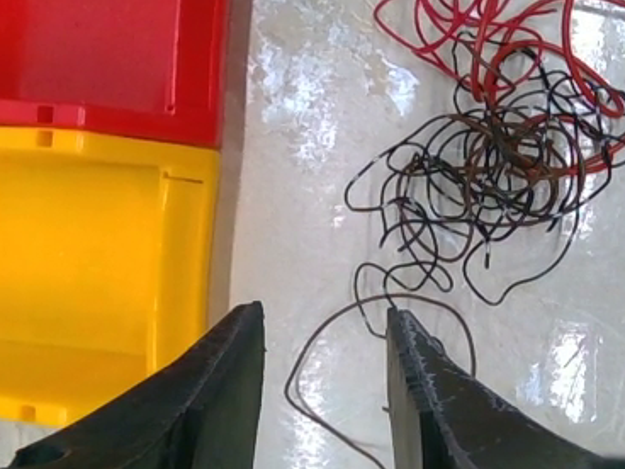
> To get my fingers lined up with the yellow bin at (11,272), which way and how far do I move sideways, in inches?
Approximately 6.9 inches to the left.
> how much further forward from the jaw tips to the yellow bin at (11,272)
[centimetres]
Still 12.9 centimetres.
